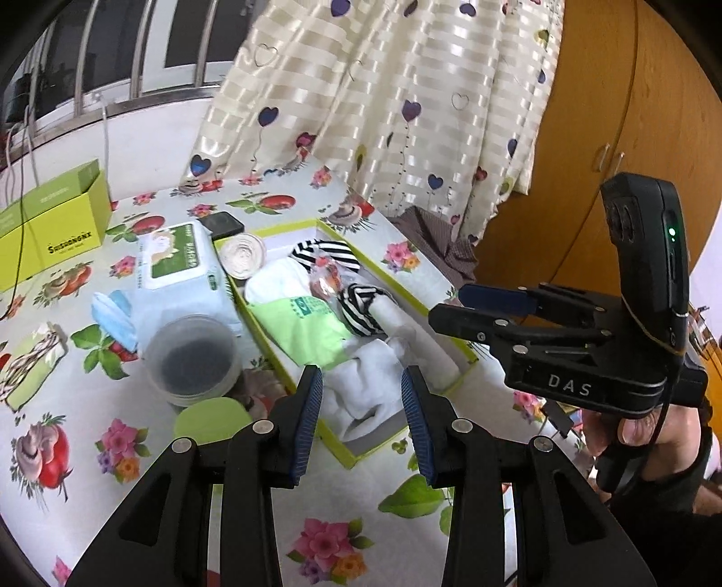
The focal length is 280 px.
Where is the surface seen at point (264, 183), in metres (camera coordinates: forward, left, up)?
(0.542, 0.206, 0.262)

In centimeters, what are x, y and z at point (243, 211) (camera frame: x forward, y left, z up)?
(43.4, 20.0, 15.9)

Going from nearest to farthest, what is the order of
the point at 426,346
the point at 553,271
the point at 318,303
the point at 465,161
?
the point at 426,346 < the point at 318,303 < the point at 465,161 < the point at 553,271

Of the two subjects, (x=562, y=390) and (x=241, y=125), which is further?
(x=241, y=125)

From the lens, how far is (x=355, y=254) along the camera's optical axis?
1.106ft

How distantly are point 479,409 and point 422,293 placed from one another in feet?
0.538

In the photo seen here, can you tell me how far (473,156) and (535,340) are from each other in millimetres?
764

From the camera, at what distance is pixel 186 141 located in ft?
1.346

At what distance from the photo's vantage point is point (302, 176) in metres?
0.534

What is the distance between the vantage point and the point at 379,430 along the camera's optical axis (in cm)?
19.0

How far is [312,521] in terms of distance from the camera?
0.475 feet

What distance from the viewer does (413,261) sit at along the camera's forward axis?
37.5 cm

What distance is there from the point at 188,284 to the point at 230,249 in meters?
0.061

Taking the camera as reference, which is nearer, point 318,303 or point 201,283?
point 201,283

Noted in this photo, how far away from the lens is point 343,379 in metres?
0.193

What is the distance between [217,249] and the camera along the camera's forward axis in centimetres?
28.9

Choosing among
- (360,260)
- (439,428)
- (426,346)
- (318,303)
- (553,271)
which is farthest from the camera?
(553,271)

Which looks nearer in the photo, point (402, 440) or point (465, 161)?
point (402, 440)

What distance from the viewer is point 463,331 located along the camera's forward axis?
0.149 metres

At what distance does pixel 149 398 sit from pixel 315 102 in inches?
22.30

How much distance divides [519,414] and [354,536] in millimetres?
201

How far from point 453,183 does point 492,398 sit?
697 millimetres

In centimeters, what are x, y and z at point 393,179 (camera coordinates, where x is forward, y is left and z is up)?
(75.4, -10.0, 36.1)
